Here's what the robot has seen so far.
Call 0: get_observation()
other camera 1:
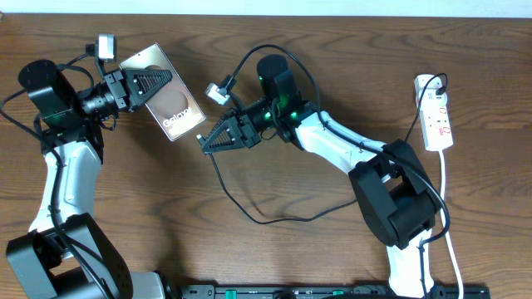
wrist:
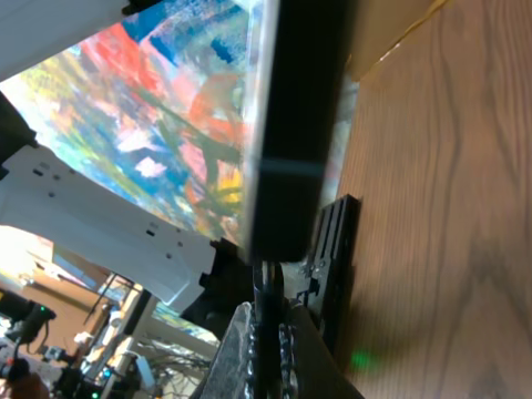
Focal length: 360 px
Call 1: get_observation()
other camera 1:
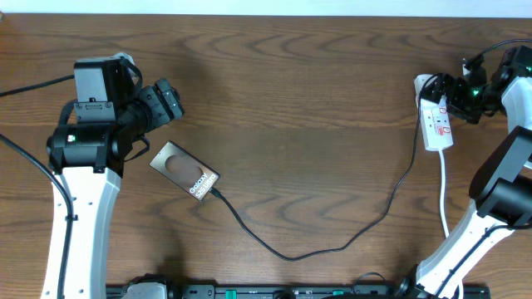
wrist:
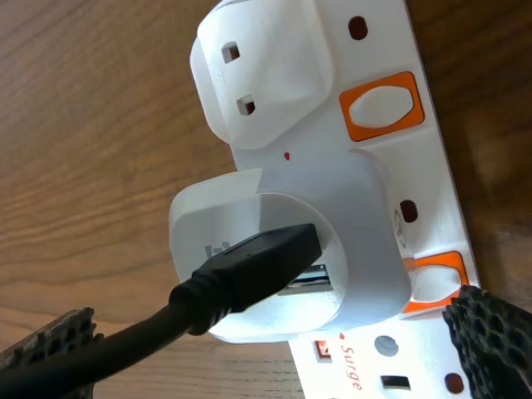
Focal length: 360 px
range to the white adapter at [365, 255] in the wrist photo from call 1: 8 centimeters
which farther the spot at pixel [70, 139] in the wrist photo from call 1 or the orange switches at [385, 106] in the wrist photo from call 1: the spot at pixel [70, 139] in the wrist photo from call 1
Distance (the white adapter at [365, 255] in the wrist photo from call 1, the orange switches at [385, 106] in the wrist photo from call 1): 5 centimeters
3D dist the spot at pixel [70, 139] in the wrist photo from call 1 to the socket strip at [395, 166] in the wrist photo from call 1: 18 centimeters
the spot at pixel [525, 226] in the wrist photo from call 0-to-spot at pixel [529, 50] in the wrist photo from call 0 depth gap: 10 centimeters
